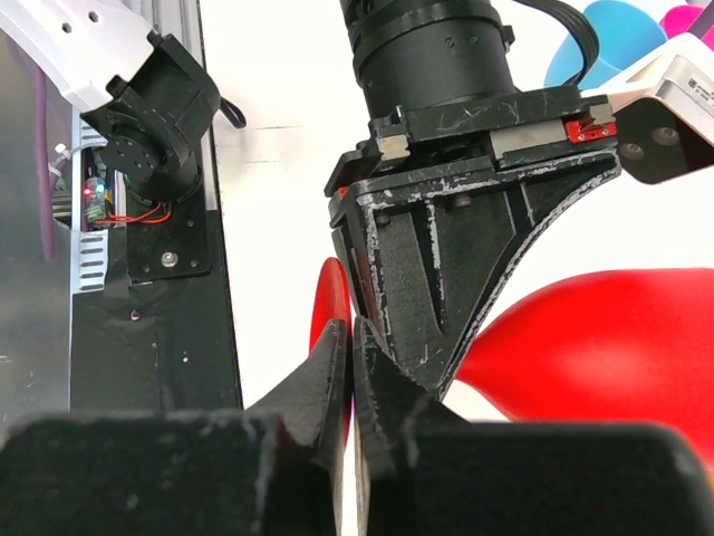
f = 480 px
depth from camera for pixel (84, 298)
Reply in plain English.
From the lens, pixel (84, 298) is about 40.1 cm away.

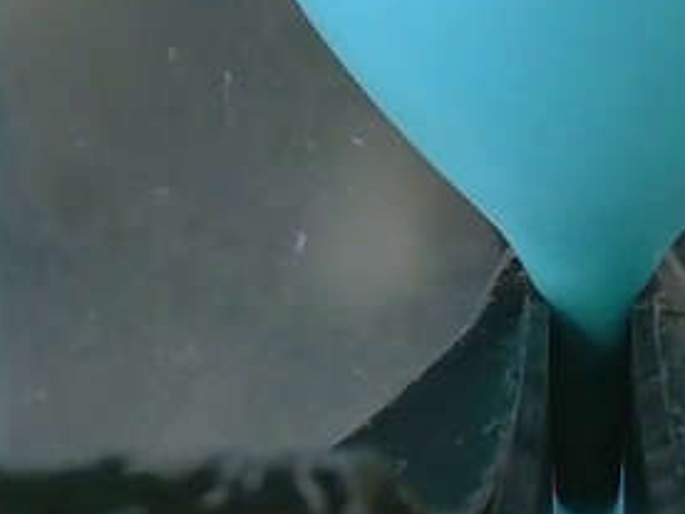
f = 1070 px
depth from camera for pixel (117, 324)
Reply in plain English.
From the lens, pixel (117, 324) is about 55.8 cm away.

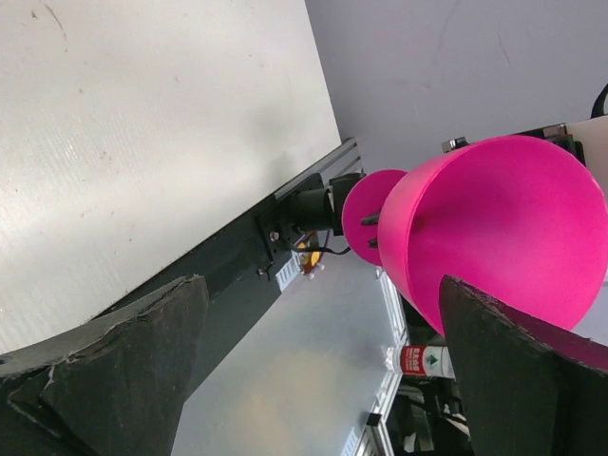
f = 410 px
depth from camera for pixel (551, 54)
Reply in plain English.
From the lens, pixel (551, 54) is about 65.8 cm away.

